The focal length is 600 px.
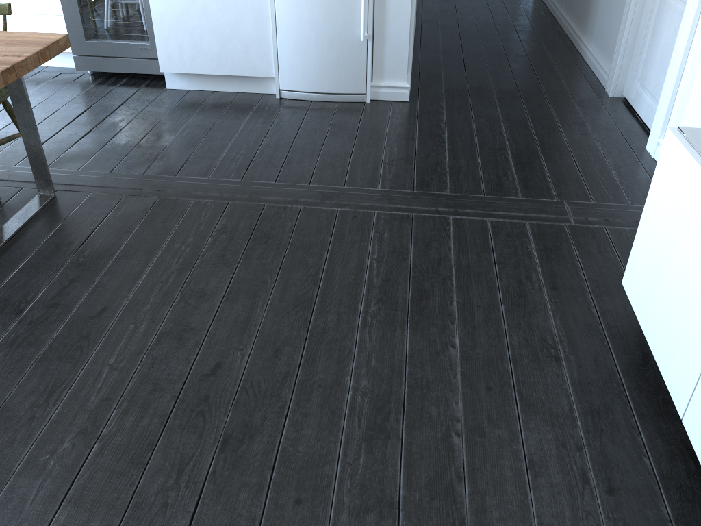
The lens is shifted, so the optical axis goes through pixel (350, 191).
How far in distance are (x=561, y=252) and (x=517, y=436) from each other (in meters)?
0.99

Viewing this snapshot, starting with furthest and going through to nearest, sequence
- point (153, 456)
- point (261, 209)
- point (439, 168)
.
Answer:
point (439, 168) → point (261, 209) → point (153, 456)

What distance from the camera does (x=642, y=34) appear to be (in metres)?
3.78

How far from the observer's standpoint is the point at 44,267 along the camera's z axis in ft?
7.94

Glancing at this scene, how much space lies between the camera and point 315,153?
10.9 ft

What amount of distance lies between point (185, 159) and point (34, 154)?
2.39ft

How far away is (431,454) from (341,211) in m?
1.31

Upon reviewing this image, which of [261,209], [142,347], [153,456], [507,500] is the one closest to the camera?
[507,500]

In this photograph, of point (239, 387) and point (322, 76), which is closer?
point (239, 387)

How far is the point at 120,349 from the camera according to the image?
6.67 feet

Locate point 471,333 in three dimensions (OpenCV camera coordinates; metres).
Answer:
(0.42, 0.50, 2.11)

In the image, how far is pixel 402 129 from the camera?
3603 millimetres

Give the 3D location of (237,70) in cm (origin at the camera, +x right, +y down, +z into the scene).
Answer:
(-74, -79, 396)

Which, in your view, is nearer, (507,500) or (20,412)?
(507,500)

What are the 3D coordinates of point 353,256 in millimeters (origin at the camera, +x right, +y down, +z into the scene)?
(13, 271, 2499)

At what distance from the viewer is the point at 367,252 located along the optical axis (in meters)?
2.52

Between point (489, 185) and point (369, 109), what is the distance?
114 cm

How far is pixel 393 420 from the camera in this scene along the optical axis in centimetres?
179

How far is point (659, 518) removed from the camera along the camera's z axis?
60.5 inches

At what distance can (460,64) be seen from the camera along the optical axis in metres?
4.66

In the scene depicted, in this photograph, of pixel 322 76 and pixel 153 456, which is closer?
pixel 153 456

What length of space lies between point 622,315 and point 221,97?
281 centimetres

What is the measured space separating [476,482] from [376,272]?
94 centimetres
